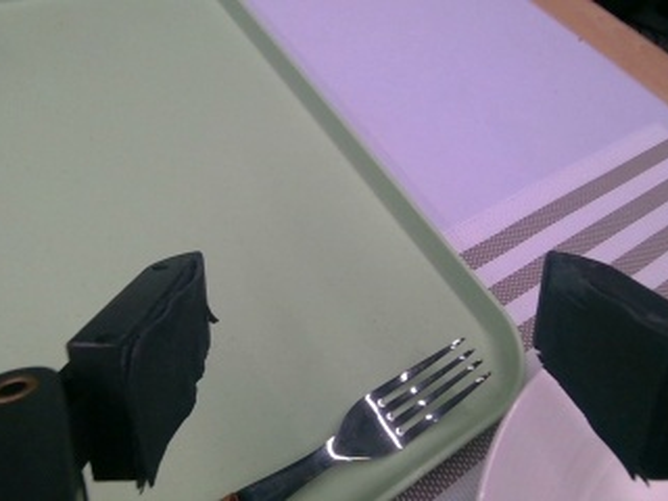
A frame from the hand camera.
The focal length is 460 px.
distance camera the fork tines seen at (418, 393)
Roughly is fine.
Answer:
about 7 in
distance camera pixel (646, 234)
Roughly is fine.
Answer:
about 10 in
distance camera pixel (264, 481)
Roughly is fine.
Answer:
about 7 in
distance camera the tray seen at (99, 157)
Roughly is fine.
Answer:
about 9 in
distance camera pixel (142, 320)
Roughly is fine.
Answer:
about 3 in
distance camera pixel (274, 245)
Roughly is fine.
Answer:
about 9 in
